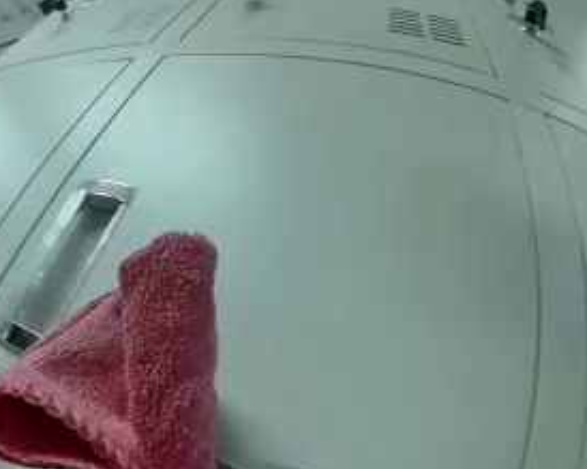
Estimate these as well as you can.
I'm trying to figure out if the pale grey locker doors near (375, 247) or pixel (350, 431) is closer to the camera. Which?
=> The nearer one is pixel (350, 431).
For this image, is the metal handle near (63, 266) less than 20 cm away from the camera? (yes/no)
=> Yes
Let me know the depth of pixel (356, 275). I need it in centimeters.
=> I'd estimate 14.0 cm.
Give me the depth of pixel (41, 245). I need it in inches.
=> That's 5.5 in.
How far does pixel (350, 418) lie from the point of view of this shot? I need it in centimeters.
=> That's 10.8 cm.
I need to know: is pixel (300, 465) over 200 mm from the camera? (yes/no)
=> No
